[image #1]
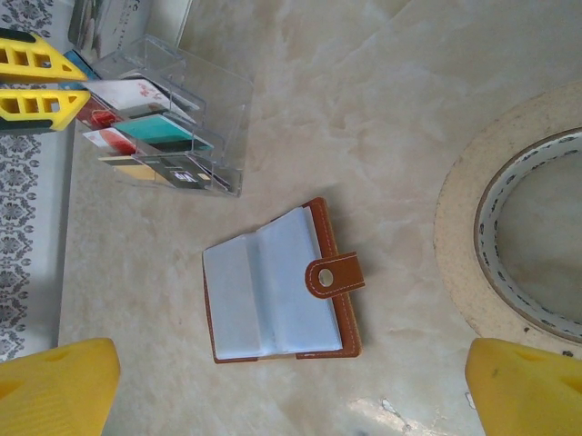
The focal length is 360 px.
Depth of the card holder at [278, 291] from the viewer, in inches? 10.4 inches
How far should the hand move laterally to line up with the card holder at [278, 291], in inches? 0.4 inches to the left
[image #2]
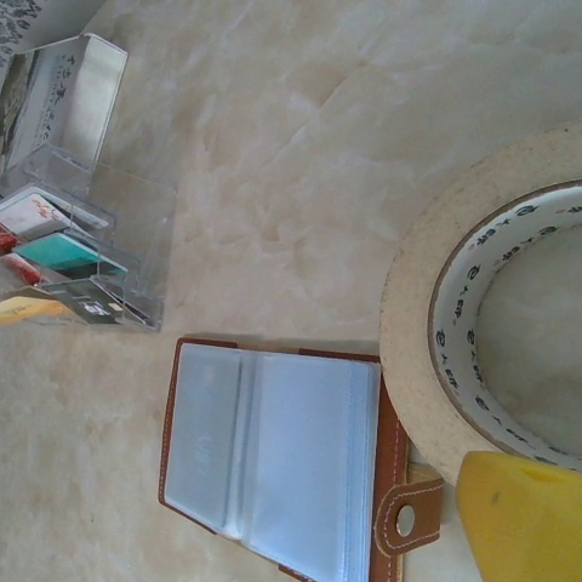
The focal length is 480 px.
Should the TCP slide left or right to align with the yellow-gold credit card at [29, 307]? Left
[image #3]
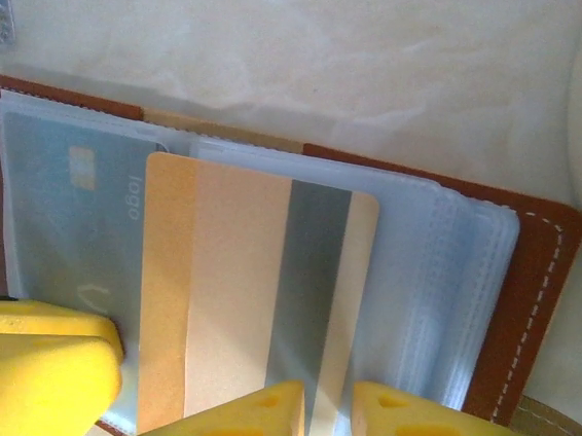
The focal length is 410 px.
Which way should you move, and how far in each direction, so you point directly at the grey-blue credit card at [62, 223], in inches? 2.9 inches to the left, then 1.2 inches up
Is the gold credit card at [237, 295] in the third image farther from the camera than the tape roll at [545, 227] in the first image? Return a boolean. False
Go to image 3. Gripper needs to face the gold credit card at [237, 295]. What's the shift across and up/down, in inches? 0.9 inches to the left, then 0.9 inches up
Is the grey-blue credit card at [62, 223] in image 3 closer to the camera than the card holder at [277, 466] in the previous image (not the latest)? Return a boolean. True
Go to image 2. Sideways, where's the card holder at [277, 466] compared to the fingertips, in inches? 1.0 inches to the right
